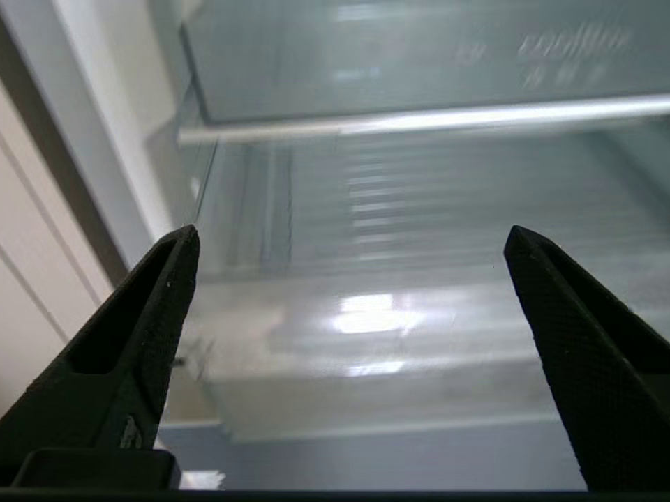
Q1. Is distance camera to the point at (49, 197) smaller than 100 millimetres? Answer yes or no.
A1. No.

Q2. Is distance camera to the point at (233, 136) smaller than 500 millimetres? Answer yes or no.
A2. Yes.

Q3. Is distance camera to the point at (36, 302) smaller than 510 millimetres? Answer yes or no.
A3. Yes.

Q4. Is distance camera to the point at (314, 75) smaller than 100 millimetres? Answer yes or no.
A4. No.

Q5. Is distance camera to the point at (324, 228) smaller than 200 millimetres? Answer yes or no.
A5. No.

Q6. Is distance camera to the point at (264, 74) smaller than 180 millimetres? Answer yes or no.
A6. No.

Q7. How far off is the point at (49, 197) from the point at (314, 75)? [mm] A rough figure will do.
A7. Approximately 200 millimetres.

